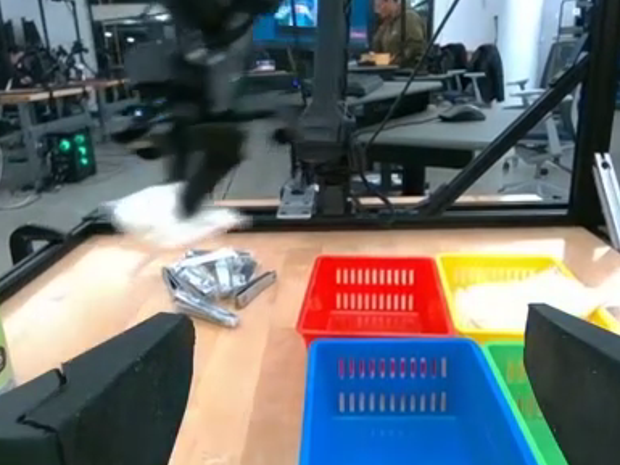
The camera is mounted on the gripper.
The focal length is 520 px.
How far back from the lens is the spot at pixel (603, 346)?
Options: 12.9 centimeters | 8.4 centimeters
8.4 centimeters
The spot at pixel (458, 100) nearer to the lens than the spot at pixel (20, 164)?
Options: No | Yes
Yes
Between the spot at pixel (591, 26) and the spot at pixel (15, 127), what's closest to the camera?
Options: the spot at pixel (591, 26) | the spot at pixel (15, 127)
the spot at pixel (591, 26)
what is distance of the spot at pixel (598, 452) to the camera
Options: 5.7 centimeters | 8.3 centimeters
8.3 centimeters
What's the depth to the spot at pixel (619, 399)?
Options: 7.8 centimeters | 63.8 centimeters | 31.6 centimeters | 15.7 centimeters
7.8 centimeters
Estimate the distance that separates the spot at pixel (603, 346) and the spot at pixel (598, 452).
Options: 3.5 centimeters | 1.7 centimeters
1.7 centimeters
